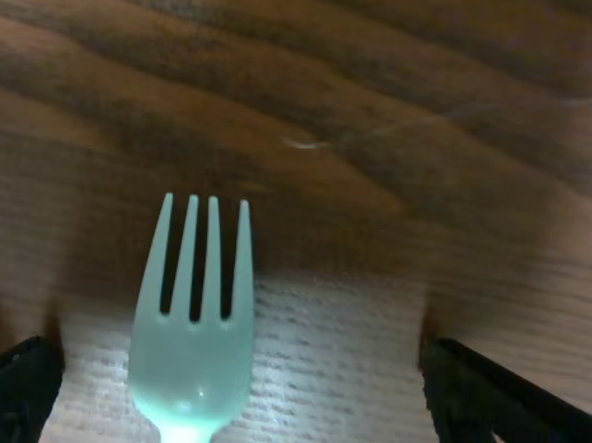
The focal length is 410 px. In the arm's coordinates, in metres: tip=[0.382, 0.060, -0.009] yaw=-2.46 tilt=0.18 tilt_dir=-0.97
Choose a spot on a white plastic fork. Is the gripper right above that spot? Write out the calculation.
White plastic fork: pixel (191, 356)
Spot straight below the gripper: (231, 361)
Error right in the picture ≈ -0.008 m
Error up in the picture ≈ 0.009 m
Picture right, in the arm's axes = (cos(yaw), sin(yaw)) = (cos(-2.46), sin(-2.46)) = (-0.777, -0.630)
Picture up, in the arm's axes = (-sin(yaw), cos(yaw)) = (0.630, -0.777)
Move = error right × picture right + error up × picture up = -0.008 × (-0.777, -0.630) + 0.009 × (0.630, -0.777) = (0.012, -0.002) m
New position = tip + move = (0.382, 0.060) + (0.012, -0.002) = (0.394, 0.058) m
Length of the move = √(0.012² + (-0.002)²) = 0.012 m
Lined up (within 0.02 m)? 0.012 < 0.02, so yes
